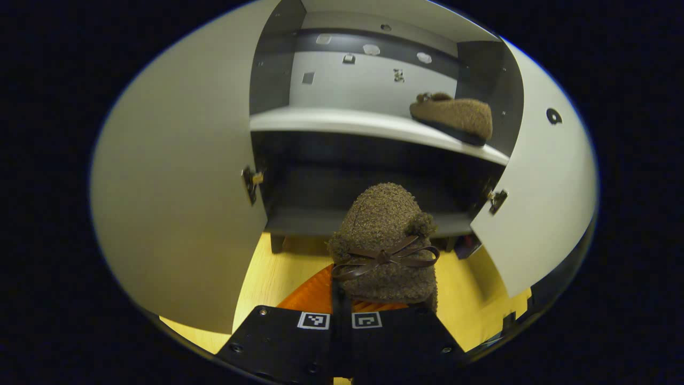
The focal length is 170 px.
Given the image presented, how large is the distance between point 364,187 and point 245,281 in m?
0.396

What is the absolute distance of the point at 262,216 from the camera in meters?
0.272

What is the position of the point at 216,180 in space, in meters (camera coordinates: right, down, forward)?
(-0.122, -0.016, 0.134)

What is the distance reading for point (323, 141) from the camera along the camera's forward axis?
497 millimetres

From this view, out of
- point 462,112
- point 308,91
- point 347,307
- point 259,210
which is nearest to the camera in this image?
point 347,307

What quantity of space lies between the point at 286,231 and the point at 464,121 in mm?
364

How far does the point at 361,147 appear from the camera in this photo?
50.7 centimetres

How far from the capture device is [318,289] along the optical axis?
9.9 centimetres

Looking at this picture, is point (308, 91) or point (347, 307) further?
point (308, 91)

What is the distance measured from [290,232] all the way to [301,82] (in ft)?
1.443

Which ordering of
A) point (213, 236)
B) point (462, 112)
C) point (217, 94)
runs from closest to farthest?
point (217, 94), point (213, 236), point (462, 112)

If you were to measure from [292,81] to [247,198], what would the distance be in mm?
396

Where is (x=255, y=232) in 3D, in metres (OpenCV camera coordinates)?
(-0.138, 0.068, 0.243)

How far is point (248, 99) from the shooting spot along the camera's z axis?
157mm

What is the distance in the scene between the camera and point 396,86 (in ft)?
1.236

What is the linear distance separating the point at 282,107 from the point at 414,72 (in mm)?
388

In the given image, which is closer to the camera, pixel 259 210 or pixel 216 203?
pixel 216 203

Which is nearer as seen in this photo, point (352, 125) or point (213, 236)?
point (213, 236)

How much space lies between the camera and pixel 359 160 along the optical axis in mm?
532

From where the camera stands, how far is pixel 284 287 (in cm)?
31.0

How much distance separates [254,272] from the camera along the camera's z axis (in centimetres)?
32.6

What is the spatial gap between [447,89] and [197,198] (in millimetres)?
640

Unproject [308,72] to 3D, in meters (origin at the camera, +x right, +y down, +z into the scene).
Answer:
(-0.091, -0.383, 0.349)
